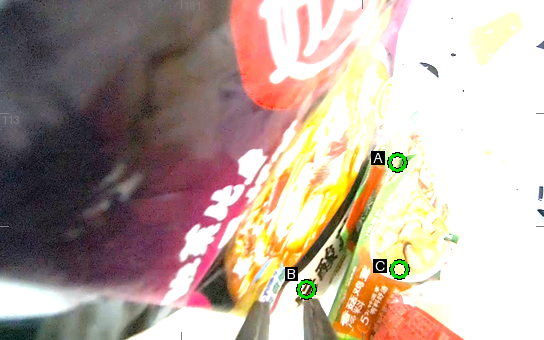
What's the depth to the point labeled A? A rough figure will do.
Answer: roughly 0.18 metres
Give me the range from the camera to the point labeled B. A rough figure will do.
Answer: roughly 0.15 metres
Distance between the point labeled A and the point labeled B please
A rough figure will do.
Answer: roughly 0.11 metres
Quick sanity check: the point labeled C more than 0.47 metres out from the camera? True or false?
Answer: false
